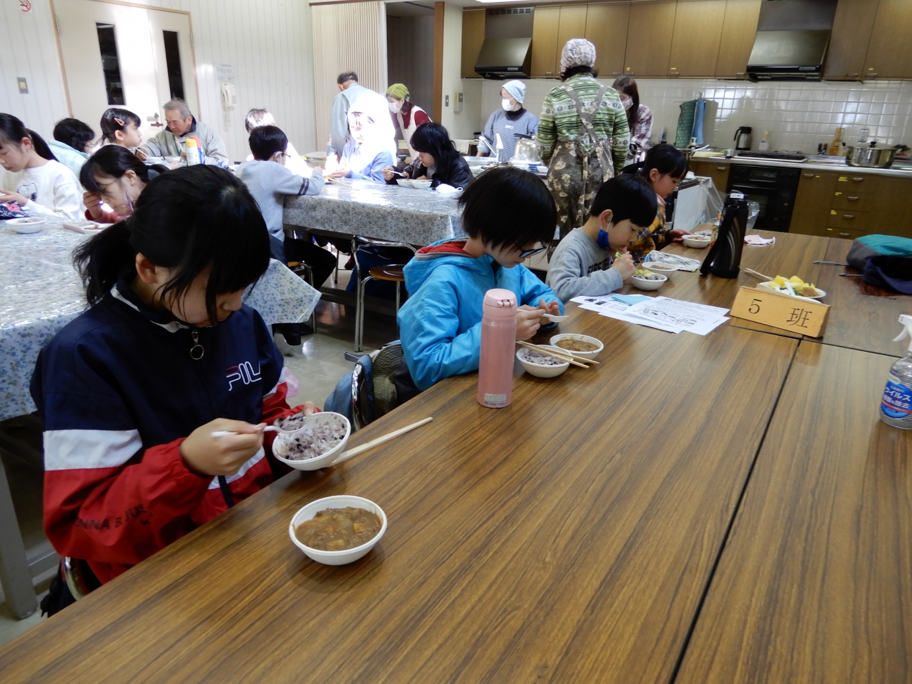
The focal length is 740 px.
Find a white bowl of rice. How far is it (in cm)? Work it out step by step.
Position in the image: (311, 440)
Endpoints: (273, 449), (350, 428)
Span in pixels = sqrt((350 - 273)^2 + (449 - 428)^2) = 80 px
Physical span: about 12.2 cm
Depth = focal length * physical span / span in pixels = 740 * 12.2 / 80 = 112.8 cm
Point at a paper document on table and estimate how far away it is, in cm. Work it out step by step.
Position in the image: (619, 312)
Endpoints: (571, 299), (679, 331)
Span in pixels = sqrt((679 - 571)^2 + (331 - 299)^2) = 113 px
Physical span: about 29.8 cm
Depth = focal length * physical span / span in pixels = 740 * 29.8 / 113 = 195.2 cm
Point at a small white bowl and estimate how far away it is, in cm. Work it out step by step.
Position in the image: (337, 503)
Endpoints: (288, 535), (385, 522)
Span in pixels = sqrt((385 - 288)^2 + (535 - 522)^2) = 98 px
Physical span: about 12.9 cm
Depth = focal length * physical span / span in pixels = 740 * 12.9 / 98 = 97.4 cm
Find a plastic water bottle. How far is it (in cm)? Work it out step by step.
Position in the image: (497, 348)
Endpoints: (494, 408), (501, 289)
Span in pixels = sqrt((501 - 494)^2 + (408 - 289)^2) = 119 px
Physical span: about 20.4 cm
Depth = focal length * physical span / span in pixels = 740 * 20.4 / 119 = 126.9 cm
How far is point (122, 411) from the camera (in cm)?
106.3
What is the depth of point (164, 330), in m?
1.134
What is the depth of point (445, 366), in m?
1.454
